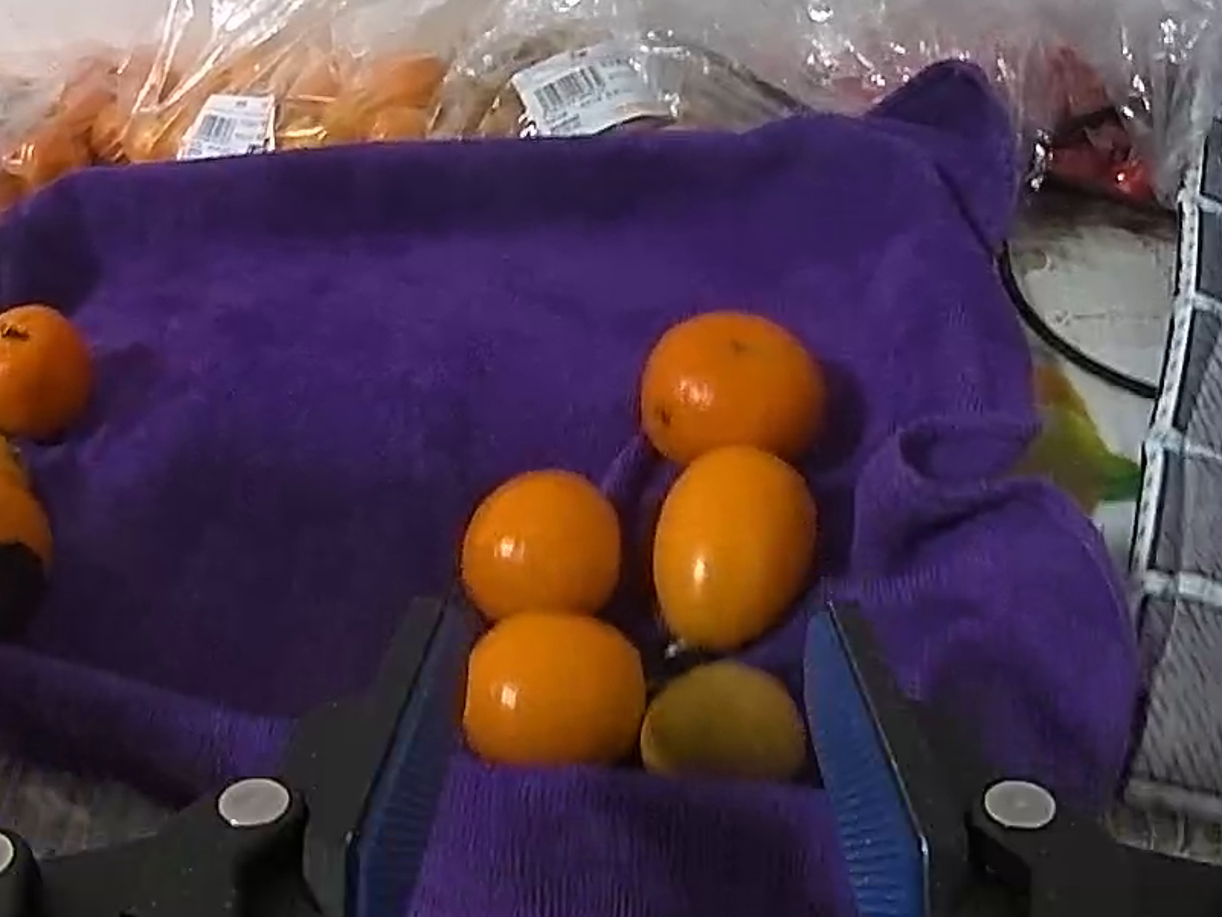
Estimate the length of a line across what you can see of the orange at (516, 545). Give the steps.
Physical span ≈ 3.1 cm
Edges: (462, 549), (619, 538)
Span in the image = √((619 - 462)² + (549 - 538)²) = 157 px
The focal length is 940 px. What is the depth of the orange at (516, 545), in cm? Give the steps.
Distance = focal length · physical span / span in the image = 940 · 3.1 / 157 = 18.6 cm
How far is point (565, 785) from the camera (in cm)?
13.0
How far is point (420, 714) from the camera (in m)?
0.090
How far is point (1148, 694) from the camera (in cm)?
14.2
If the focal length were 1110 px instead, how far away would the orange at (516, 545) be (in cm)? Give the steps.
Distance = focal length · physical span / span in the image = 1110 · 3.1 / 157 = 21.9 cm
